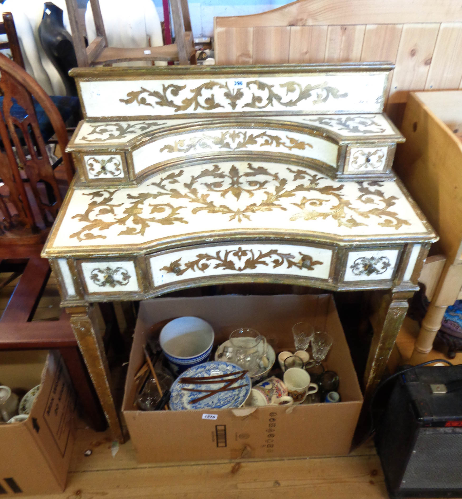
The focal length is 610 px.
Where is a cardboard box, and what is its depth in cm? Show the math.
Location: (246, 422)
Edges: (124, 402), (355, 374)
Size in the image = sqrt((355 - 124)^2 + (402 - 374)^2) = 233 px
True size: about 60.3 cm
Depth = focal length * true size / size in the image = 610 * 60.3 / 233 = 157.9 cm
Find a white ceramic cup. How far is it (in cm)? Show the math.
Location: (299, 384)
Edges: (290, 368), (305, 397)
Size in the image = sqrt((305 - 290)^2 + (397 - 368)^2) = 33 px
True size: about 9.1 cm
Depth = focal length * true size / size in the image = 610 * 9.1 / 33 = 168.2 cm
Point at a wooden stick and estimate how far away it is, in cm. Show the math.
Location: (209, 377)
Edges: (179, 381), (248, 371)
Size in the image = sqrt((248 - 179)^2 + (381 - 371)^2) = 70 px
True size: about 18.3 cm
Depth = focal length * true size / size in the image = 610 * 18.3 / 70 = 159.5 cm
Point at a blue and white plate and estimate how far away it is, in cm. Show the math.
Location: (215, 399)
Edges: (171, 394), (251, 382)
Size in the image = sqrt((251 - 171)^2 + (394 - 382)^2) = 81 px
True size: about 21.1 cm
Depth = focal length * true size / size in the image = 610 * 21.1 / 81 = 158.9 cm
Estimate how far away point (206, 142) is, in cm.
149.6
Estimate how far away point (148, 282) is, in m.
1.325
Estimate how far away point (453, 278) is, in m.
1.484
